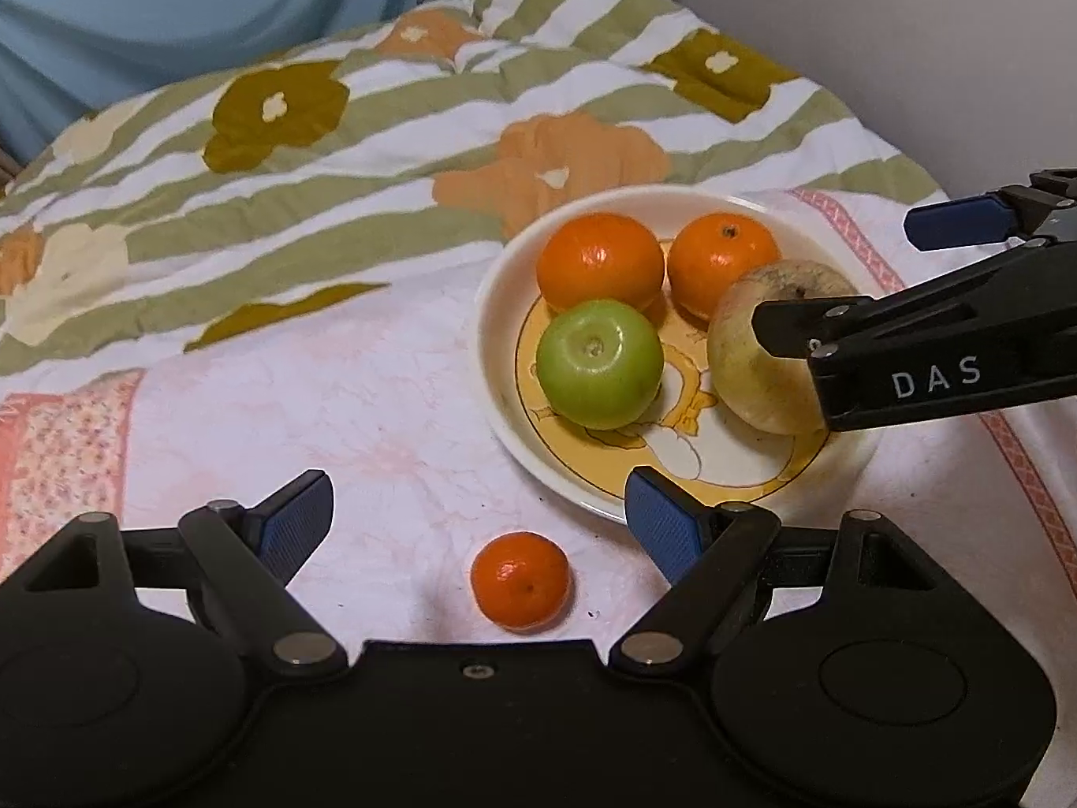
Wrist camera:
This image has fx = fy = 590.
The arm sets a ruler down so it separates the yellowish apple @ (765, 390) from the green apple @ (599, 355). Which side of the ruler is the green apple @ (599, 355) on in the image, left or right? left
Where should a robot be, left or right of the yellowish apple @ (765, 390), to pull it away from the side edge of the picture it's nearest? left
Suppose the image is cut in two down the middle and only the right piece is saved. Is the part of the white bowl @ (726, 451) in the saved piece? yes
